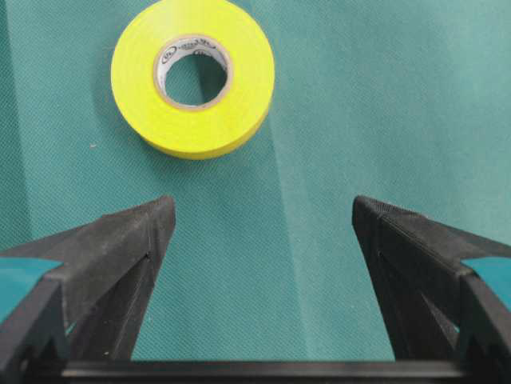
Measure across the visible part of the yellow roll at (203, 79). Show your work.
True span ≈ 7.3 cm
Edge pixels: (111, 79), (273, 79)
Apparent span = 273 − 111 = 162 px
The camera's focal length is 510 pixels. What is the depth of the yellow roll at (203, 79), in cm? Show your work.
Distance = focal length × true span / apparent span = 510 × 7.3 / 162 = 23.0 cm
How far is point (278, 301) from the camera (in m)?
0.235
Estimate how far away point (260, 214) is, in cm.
24.0
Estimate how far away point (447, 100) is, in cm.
24.8
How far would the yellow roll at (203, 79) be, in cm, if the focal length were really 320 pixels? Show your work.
Distance = focal length × true span / apparent span = 320 × 7.3 / 162 = 14.4 cm
